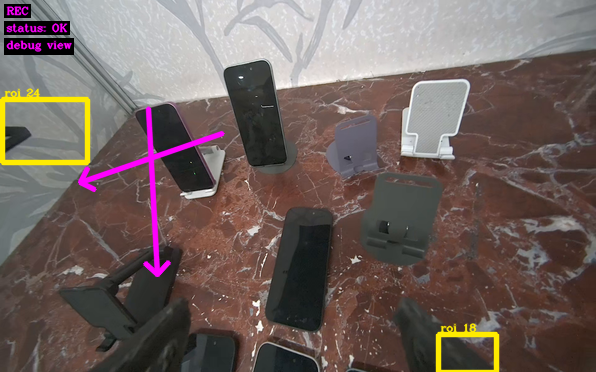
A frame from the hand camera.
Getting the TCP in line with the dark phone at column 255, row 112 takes 4.8 centimeters to the left and 3.9 centimeters up.
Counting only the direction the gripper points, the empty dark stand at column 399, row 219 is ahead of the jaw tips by 12.1 centimeters.
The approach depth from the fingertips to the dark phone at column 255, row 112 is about 27.1 centimeters.
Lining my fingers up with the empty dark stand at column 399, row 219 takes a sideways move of 11.8 centimeters to the right.
